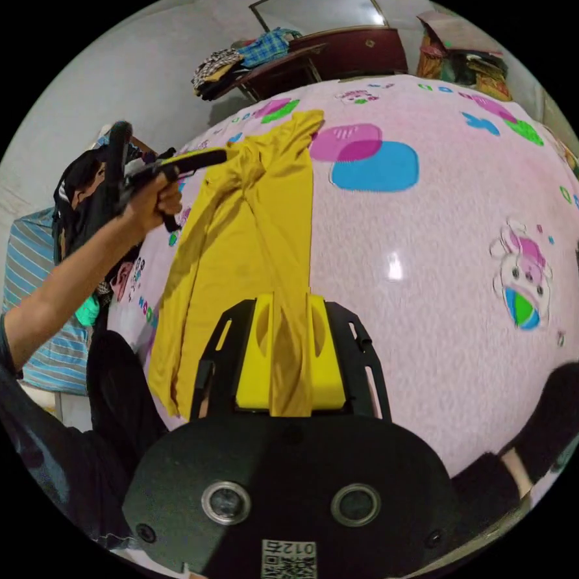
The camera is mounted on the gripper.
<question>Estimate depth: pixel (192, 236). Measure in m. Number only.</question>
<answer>0.318</answer>
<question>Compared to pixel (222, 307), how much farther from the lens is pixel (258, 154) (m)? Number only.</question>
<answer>0.056</answer>
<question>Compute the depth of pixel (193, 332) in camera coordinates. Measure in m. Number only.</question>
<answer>0.254</answer>
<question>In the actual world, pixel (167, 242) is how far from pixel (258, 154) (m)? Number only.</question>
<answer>0.316</answer>
